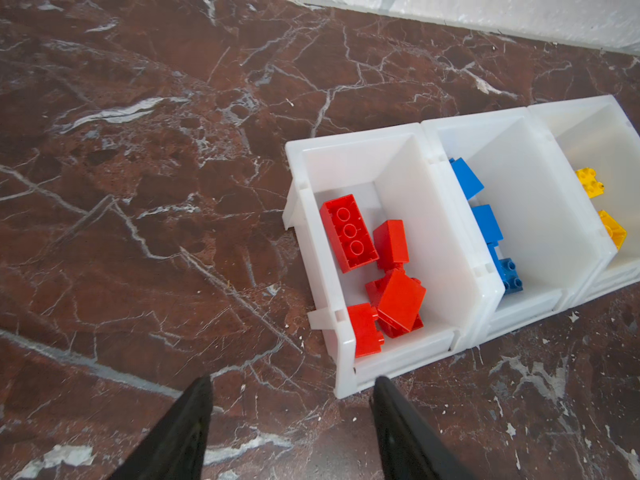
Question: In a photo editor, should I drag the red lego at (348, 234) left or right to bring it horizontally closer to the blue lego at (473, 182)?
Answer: right

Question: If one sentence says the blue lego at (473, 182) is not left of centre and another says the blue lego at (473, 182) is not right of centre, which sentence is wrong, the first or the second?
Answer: the second

